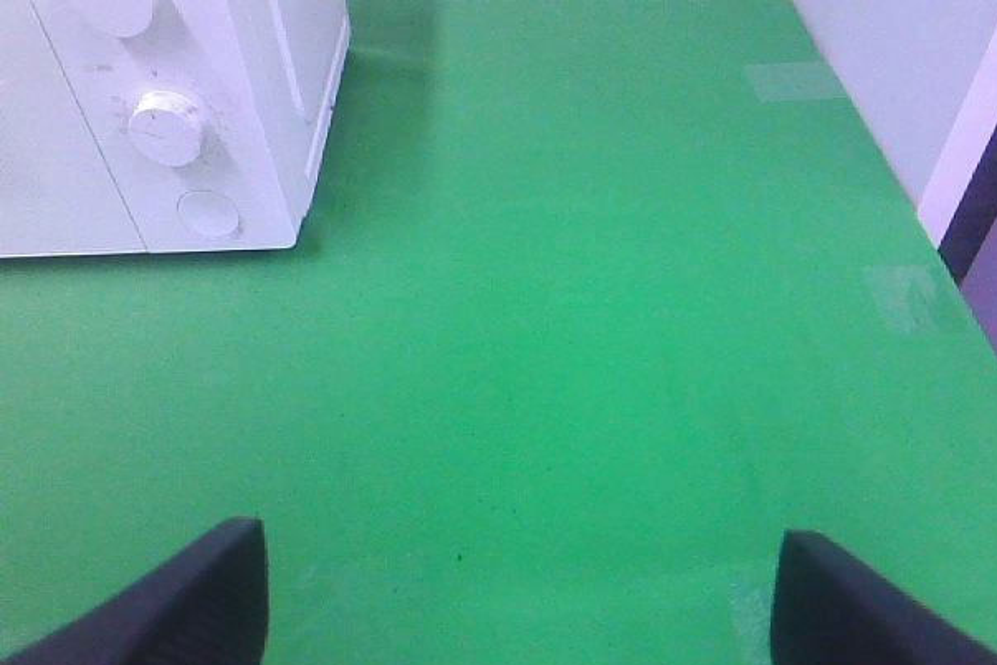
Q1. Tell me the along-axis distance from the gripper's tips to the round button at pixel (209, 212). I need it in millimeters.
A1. 397 mm

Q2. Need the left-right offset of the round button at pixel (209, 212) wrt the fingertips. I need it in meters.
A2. left 0.182 m

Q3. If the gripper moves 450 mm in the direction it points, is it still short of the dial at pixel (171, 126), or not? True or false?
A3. false

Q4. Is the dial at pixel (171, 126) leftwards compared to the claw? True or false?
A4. true

